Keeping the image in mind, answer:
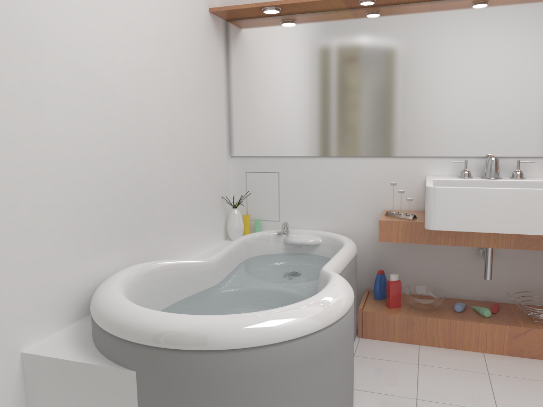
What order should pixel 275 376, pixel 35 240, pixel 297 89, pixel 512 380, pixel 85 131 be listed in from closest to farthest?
1. pixel 275 376
2. pixel 35 240
3. pixel 85 131
4. pixel 512 380
5. pixel 297 89

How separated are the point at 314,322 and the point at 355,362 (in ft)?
3.72

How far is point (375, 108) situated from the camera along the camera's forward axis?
2872mm

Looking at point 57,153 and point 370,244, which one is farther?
point 370,244

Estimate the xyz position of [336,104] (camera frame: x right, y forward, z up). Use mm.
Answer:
(409, 2940, 622)

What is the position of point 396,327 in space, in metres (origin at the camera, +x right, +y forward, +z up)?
(0.71, 2.68, -0.71)

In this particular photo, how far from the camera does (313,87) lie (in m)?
2.97

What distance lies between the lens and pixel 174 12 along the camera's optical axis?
2458 millimetres

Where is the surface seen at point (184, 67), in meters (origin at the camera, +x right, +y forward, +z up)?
(-0.48, 2.58, 0.75)

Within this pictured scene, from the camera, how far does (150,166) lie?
2289mm

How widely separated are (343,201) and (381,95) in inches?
27.4

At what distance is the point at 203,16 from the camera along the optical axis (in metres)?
2.77

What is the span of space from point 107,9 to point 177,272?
1.18 meters

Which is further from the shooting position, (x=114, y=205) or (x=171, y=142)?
(x=171, y=142)

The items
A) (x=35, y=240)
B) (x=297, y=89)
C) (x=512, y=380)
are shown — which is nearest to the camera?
(x=35, y=240)

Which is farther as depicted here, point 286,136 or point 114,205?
point 286,136

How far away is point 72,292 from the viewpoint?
181 centimetres

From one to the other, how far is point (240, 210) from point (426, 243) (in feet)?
4.22

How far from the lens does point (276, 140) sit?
3099mm

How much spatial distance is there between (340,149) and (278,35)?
824 mm

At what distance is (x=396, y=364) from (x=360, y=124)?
141 cm

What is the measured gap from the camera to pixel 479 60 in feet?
8.71

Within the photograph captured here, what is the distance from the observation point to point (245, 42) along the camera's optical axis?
3065 mm
